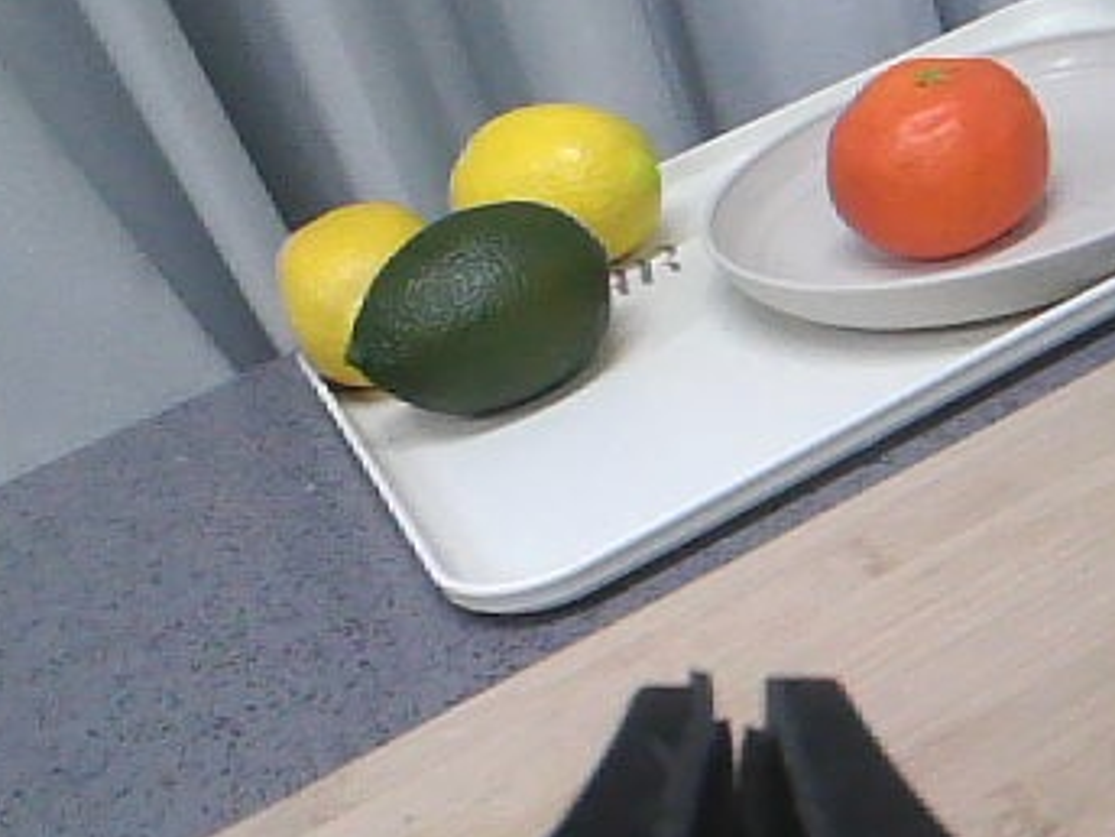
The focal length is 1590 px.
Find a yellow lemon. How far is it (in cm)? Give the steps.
Pixel: (578, 160)
Endpoints: (468, 140), (660, 200)
Size in the image = √((660 − 468)² + (200 − 140)²) = 201 px
True size ≈ 7.4 cm
Distance = focal length × true size / size in the image = 1590 × 7.4 / 201 = 58.5 cm
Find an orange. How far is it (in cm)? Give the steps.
Pixel: (938, 154)
Endpoints: (828, 158), (1048, 158)
Size in the image = 1048 − 828 = 220 px
True size ≈ 6.9 cm
Distance = focal length × true size / size in the image = 1590 × 6.9 / 220 = 49.9 cm
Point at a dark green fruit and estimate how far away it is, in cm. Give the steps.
Pixel: (484, 316)
Endpoints: (402, 398), (576, 224)
Size in the image = √((576 − 402)² + (398 − 224)²) = 246 px
True size ≈ 7.8 cm
Distance = focal length × true size / size in the image = 1590 × 7.8 / 246 = 50.4 cm
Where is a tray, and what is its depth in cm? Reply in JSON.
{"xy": [714, 403], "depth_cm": 48.1}
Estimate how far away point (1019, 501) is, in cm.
36.7
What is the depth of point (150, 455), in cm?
58.8
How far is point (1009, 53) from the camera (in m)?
0.606
